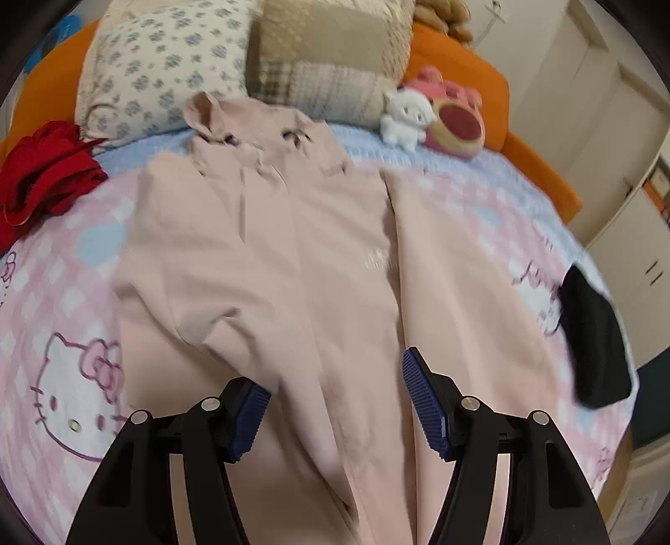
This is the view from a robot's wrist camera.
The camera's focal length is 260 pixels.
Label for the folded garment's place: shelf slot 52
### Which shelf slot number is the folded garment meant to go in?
The folded garment should go in shelf slot 52.

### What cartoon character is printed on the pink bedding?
Hello Kitty

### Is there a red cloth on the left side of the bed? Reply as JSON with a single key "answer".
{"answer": "yes"}

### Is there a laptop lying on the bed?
No, there isn't.

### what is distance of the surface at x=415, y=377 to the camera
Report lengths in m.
0.098 metres

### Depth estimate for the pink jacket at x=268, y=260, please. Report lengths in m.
0.223 metres

